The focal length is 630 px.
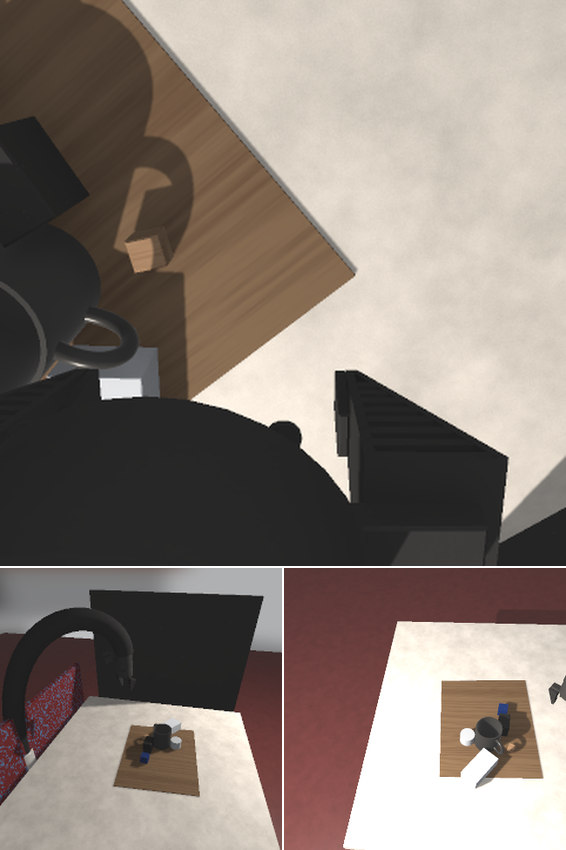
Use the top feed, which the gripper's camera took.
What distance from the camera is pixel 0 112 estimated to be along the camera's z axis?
1.205ft

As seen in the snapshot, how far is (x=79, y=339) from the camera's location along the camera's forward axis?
417 mm

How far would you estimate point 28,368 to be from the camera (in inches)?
14.68

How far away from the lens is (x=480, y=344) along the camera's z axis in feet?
1.34

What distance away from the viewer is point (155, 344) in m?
0.42

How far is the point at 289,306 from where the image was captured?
40.2cm

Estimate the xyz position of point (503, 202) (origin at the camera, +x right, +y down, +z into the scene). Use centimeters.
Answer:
(13.4, -4.9, 37.2)

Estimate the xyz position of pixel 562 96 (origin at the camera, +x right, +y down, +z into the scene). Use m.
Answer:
(0.161, -0.108, 0.348)

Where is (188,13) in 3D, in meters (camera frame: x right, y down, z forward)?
(-0.052, -0.148, 0.344)

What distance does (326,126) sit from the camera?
36.2cm

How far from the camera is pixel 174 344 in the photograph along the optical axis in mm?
415

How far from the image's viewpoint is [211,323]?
0.41 m
